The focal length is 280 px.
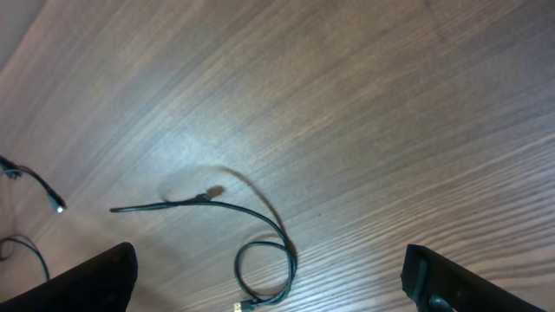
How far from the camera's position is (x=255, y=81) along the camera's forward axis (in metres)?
0.35

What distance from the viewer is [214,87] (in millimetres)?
366

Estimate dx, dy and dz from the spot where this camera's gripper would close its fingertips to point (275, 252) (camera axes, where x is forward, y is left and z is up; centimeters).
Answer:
(29.8, -0.1, -10.1)

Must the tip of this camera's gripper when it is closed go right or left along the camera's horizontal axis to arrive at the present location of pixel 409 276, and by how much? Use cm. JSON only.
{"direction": "right", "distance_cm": 4.6}

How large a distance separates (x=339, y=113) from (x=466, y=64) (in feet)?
0.43

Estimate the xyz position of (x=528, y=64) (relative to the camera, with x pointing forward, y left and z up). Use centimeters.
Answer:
(26.1, -23.7, 8.5)

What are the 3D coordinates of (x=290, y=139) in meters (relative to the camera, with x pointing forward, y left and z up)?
(0.349, -0.020, 0.019)

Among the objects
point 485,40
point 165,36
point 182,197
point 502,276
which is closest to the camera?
point 485,40

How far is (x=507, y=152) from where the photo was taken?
0.922 ft

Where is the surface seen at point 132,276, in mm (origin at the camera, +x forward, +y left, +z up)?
(93, 47, -40)

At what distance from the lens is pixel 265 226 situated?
388 millimetres

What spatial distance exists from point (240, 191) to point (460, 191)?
263 mm

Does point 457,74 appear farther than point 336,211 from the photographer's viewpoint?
No

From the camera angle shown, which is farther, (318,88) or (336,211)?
(336,211)

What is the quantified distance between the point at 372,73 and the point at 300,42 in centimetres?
8.8

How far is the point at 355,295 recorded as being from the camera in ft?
1.21

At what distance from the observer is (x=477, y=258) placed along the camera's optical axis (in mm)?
312

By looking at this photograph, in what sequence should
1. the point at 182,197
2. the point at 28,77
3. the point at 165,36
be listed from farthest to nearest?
the point at 28,77
the point at 182,197
the point at 165,36

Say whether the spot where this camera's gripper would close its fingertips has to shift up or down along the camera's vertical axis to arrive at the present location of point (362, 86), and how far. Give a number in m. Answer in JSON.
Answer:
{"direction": "up", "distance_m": 0.111}

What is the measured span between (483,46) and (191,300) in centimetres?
52.4

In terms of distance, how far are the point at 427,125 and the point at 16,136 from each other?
67.4cm

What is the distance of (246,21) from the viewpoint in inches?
13.15

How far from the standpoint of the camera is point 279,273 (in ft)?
1.31

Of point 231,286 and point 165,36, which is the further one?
point 231,286

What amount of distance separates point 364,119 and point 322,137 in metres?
0.05

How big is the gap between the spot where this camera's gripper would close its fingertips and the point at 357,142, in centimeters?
25.5

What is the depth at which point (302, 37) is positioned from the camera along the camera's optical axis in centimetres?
31.9
